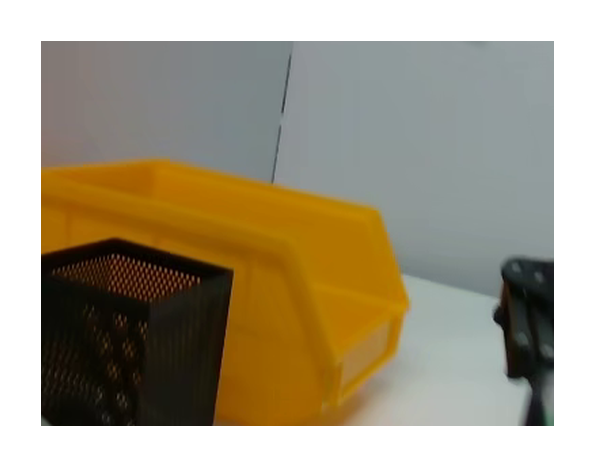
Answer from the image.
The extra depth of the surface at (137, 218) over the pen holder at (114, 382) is 12.9 cm.
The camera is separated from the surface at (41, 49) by 58.7 cm.
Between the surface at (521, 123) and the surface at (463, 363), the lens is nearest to the surface at (463, 363).
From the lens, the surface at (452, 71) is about 89.1 cm away.
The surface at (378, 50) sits 91.1 cm from the camera.
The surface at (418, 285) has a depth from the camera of 86.5 cm.
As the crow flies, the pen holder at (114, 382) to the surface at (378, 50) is 63.9 cm.
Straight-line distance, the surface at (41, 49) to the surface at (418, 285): 45.1 cm.
